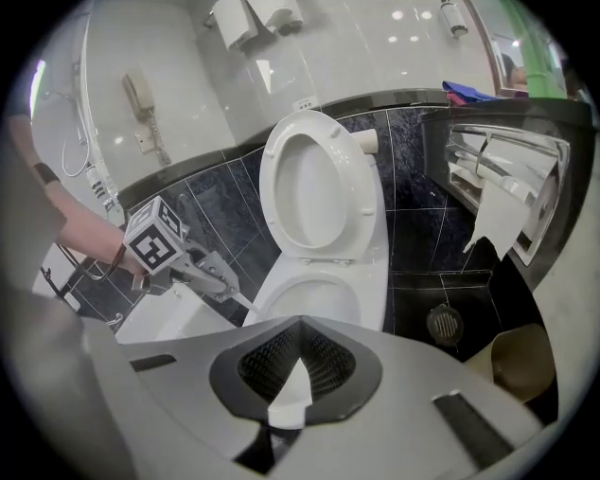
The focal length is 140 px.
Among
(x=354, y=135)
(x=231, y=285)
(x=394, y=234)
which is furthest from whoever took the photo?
(x=394, y=234)

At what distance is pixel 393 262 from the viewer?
2.315ft

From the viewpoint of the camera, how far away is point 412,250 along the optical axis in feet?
2.026

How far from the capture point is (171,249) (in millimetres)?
158

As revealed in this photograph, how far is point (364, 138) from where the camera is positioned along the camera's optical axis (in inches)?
15.17

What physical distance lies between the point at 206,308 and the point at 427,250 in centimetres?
107.7

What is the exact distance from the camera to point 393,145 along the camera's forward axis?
1.338ft

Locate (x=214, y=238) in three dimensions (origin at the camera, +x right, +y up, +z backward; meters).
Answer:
(-0.363, 0.009, -0.554)

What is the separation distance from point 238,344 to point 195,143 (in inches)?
28.09

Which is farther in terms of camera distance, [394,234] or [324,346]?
[394,234]

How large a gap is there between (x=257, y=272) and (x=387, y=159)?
2.686 feet

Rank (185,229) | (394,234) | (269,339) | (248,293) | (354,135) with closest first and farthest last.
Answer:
(269,339) → (185,229) → (354,135) → (394,234) → (248,293)

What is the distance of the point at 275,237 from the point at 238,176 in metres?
0.420

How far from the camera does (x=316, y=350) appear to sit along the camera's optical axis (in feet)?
0.271

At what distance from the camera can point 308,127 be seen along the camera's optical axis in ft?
1.010

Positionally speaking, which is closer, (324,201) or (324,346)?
(324,346)

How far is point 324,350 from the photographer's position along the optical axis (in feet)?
0.249

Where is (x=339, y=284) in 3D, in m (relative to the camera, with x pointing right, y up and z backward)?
(0.125, -0.141, -0.431)

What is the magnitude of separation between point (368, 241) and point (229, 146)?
2.466 feet

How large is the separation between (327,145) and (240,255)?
1.981ft

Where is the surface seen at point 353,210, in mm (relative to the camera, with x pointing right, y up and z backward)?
(132, 73, -336)

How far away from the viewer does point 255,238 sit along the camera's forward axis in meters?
0.769
